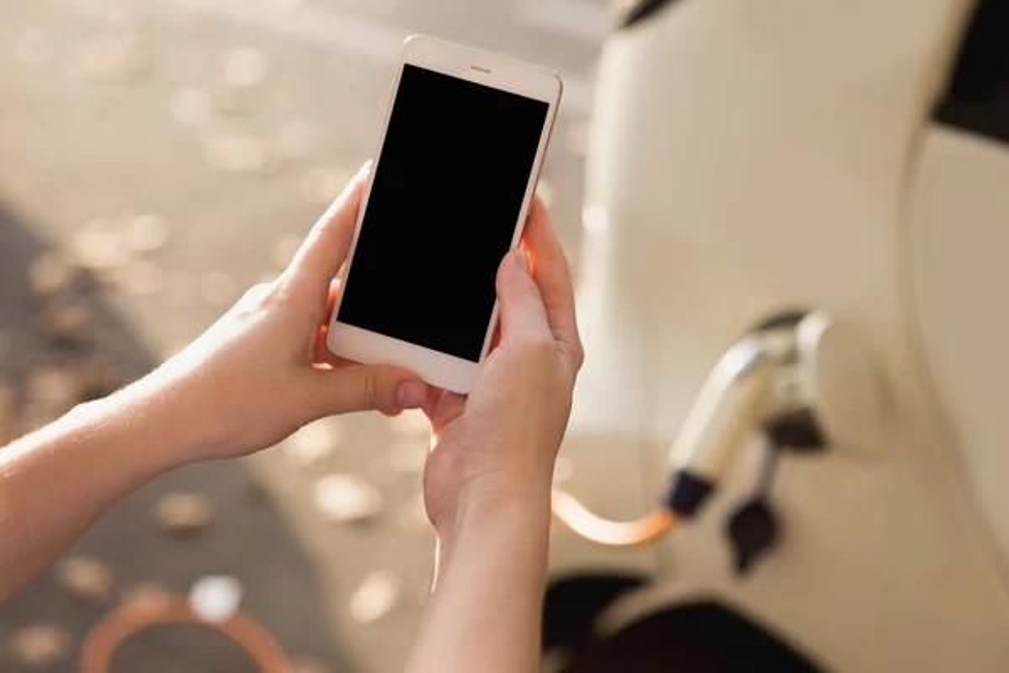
The white phone body at pixel [471, 73] is how far from pixel [806, 148]?
about 0.155 m
how far is it the smartphone at pixel [444, 211] to pixel [718, 93]
about 0.141 m
How far does the white phone body at pixel [471, 73] lie from the point of view of this shot?
about 0.666 m
